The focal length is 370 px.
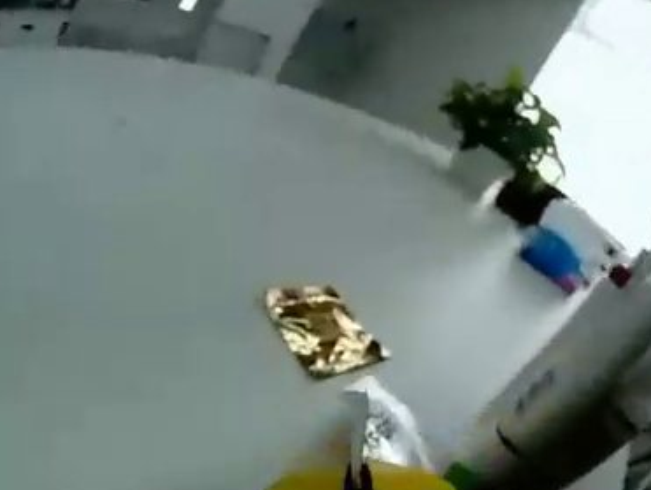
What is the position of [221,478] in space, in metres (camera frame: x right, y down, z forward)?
(-0.040, 0.084, 0.114)

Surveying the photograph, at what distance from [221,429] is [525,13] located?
2.87m

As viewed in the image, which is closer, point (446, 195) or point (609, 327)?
point (609, 327)

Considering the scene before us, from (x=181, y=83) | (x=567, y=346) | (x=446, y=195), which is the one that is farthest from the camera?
(x=446, y=195)

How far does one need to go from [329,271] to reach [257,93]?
2.131 ft

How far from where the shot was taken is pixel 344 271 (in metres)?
0.28

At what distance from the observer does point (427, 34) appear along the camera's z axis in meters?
2.40

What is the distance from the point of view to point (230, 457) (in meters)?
0.12

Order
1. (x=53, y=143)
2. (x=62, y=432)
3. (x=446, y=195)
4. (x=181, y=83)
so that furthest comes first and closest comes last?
(x=446, y=195) > (x=181, y=83) > (x=53, y=143) > (x=62, y=432)

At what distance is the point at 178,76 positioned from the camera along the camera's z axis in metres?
0.67

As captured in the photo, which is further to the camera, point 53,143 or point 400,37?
point 400,37

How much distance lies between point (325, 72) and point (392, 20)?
0.73 meters

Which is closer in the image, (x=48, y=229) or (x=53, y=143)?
(x=48, y=229)

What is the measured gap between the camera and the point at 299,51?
120.29 inches

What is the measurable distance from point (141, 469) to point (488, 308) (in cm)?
34.2

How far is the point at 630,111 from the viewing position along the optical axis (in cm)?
160.2

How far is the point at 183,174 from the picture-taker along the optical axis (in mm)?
308

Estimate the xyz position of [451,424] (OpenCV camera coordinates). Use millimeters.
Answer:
(74, 102, 189)

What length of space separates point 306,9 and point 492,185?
90.36 inches

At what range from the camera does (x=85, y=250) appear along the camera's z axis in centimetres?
18.2

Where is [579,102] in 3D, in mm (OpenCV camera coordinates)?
(1555, -968, 1820)

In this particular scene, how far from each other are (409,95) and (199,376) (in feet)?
9.02

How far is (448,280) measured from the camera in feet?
1.18
